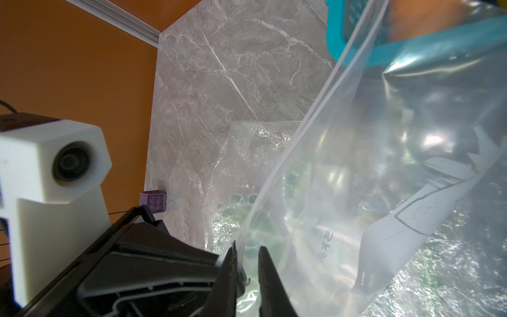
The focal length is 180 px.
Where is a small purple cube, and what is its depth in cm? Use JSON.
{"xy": [154, 198], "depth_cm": 51.3}
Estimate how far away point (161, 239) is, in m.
0.112
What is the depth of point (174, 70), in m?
0.561
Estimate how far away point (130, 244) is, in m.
0.107
